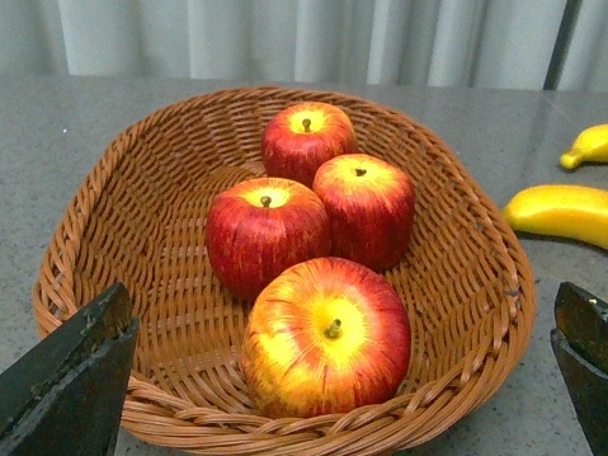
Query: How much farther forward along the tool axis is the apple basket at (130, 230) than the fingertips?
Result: 18 cm
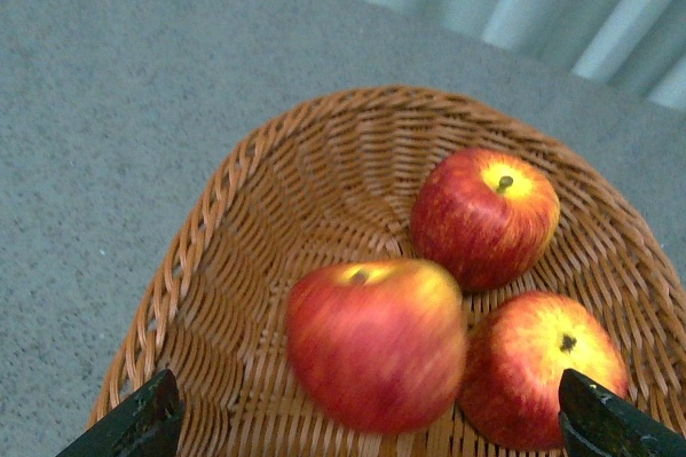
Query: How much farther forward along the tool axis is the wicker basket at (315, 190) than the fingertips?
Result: 19 cm
